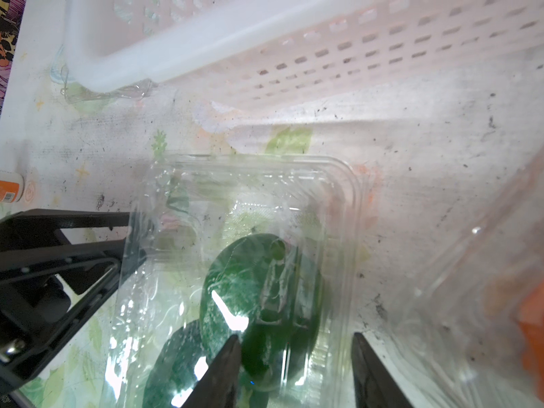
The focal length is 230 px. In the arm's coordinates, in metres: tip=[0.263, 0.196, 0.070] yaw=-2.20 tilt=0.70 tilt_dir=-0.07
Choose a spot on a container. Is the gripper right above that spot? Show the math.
Container: at (326, 57)
Spot straight below the gripper: (333, 305)
Gap right in the picture ≈ 0.011 m, ignoring height (the point only appears left of the landing spot because of the viewpoint)
Gap up in the picture ≈ 0.123 m
Picture right, in the arm's axes = (cos(yaw), sin(yaw)) = (cos(-2.20), sin(-2.20)) = (-0.589, -0.808)
Picture up, in the arm's axes = (-sin(yaw), cos(yaw)) = (0.808, -0.589)
Move = gap right × picture right + gap up × picture up = 0.011 × (-0.589, -0.808) + 0.123 × (0.808, -0.589) = (0.093, -0.081) m
Target = tip + move = (0.263, 0.196) + (0.093, -0.081) = (0.356, 0.115) m
Length of the move = √(0.093² + (-0.081)²) = 0.123 m
Lined up (within 0.02 m)? 0.123 ≥ 0.02, so no
